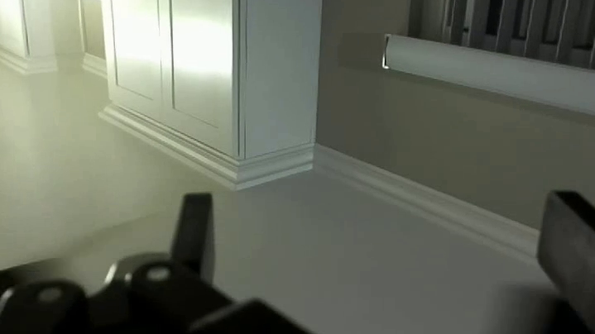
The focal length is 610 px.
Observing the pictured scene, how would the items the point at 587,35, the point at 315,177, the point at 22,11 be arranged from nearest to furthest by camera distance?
the point at 587,35, the point at 315,177, the point at 22,11

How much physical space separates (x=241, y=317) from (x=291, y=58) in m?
1.64

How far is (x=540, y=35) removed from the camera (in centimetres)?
143.9

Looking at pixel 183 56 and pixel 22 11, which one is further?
pixel 22 11

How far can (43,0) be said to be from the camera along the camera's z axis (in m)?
2.91

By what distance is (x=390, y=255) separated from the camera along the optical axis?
136.0cm

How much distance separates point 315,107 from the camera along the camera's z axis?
5.927 ft

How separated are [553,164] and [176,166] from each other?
3.300 ft

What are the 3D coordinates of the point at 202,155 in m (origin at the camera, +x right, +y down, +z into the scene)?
(-0.280, -0.033, 1.768)

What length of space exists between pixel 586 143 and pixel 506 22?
359 millimetres

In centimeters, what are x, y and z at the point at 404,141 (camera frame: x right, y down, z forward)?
(27.9, -6.7, 161.5)

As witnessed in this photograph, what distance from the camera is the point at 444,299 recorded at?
47.55 inches

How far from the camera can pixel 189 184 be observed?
1662mm

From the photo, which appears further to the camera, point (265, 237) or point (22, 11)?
point (22, 11)

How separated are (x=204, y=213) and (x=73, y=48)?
10.378 feet

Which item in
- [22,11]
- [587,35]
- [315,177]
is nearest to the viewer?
[587,35]

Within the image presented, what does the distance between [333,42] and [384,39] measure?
18.3 centimetres

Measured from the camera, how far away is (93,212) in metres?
1.47

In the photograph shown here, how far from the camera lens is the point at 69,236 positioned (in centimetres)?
135.4

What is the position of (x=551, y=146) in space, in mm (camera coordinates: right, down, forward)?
(544, -44, 1333)

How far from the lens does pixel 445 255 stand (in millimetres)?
1359

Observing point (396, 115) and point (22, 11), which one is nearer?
point (396, 115)

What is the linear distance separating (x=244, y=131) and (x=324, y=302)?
0.64 metres
